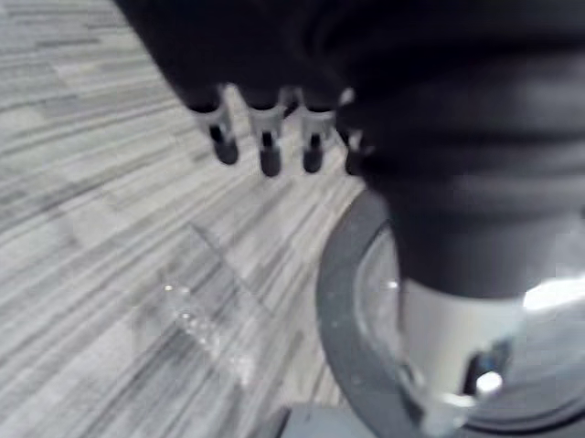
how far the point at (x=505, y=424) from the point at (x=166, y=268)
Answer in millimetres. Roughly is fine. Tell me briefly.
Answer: Around 524mm, point to point.
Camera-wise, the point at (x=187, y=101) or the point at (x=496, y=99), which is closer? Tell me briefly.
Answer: That's the point at (x=496, y=99).
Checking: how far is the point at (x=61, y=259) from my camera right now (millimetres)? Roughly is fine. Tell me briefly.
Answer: It's roughly 408mm from the lens.
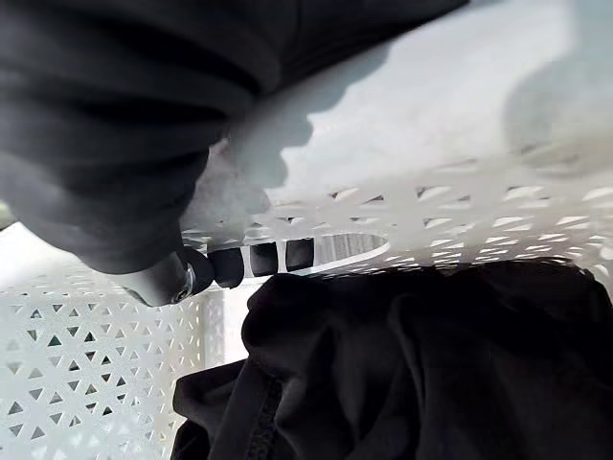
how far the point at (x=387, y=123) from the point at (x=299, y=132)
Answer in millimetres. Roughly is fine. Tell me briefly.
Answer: Around 17mm, point to point.
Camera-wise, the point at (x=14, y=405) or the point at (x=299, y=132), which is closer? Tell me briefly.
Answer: That's the point at (x=299, y=132).
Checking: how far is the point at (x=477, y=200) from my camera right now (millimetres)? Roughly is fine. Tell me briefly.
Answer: It's roughly 79mm from the lens.
